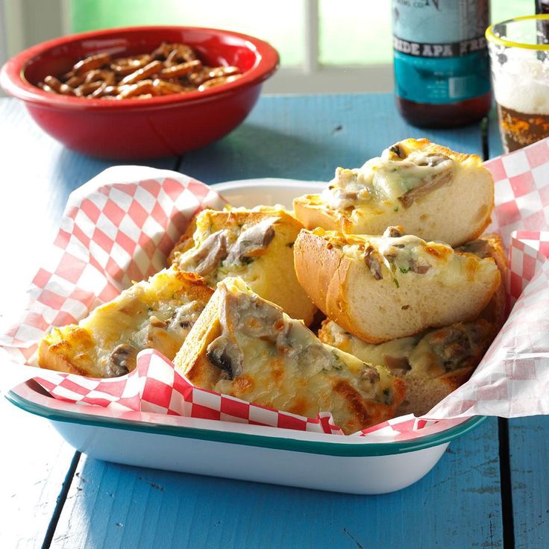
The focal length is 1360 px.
Figure out the length of the pile of pretzels. Round it.
15 centimeters
I want the one farther from the camera, the cheesy bread slice seen at 281,362 or the pile of pretzels.
the pile of pretzels
I want to know how far the cheesy bread slice seen at 281,362 is from the pile of pretzels seen at 139,75. Round it.
47 centimeters
